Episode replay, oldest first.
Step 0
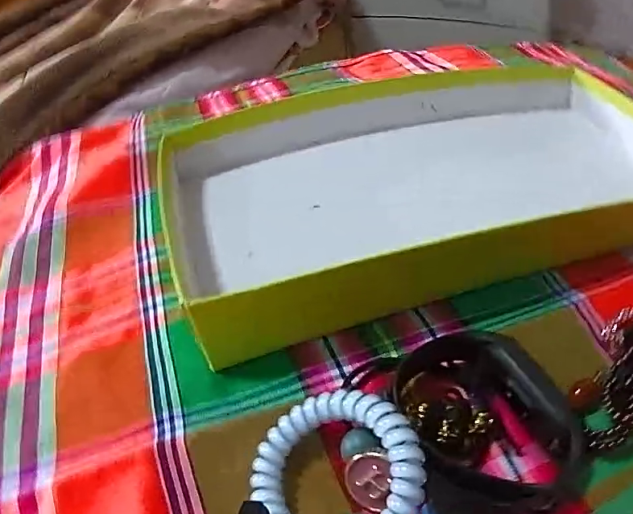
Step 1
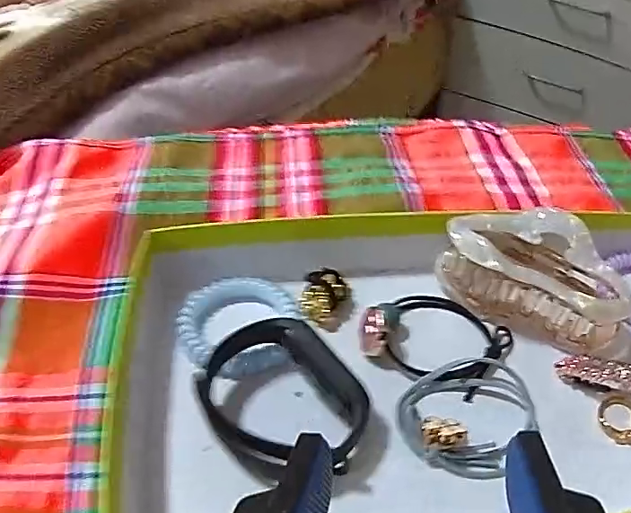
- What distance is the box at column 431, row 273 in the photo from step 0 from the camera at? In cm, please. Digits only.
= 17.3
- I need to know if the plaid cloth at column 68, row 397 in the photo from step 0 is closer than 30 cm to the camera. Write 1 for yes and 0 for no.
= 1
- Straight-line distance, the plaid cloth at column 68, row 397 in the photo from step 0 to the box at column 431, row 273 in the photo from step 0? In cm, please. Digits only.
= 14.6
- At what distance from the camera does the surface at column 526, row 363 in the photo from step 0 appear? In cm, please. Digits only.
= 14.3
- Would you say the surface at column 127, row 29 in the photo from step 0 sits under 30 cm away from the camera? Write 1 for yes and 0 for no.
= 0
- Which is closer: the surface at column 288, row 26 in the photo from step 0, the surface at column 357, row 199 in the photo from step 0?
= surface at column 357, row 199 in the photo from step 0
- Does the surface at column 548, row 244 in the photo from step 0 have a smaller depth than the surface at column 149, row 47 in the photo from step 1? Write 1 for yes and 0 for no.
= 1
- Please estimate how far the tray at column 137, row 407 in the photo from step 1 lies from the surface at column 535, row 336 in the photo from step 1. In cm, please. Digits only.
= 17.5
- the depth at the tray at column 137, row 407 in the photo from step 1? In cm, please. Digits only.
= 19.9
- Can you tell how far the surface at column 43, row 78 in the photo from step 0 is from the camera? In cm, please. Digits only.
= 48.1
